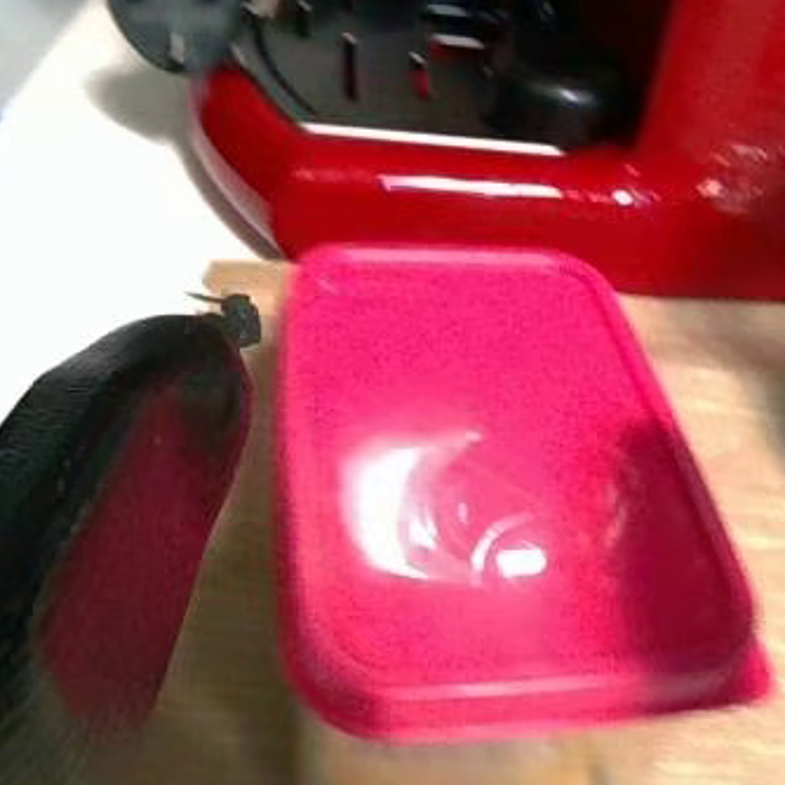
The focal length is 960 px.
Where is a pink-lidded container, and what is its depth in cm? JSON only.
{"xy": [515, 586], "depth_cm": 12.5}
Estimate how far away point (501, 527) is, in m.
0.132
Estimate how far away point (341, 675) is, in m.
0.115
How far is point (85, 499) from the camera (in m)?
0.066
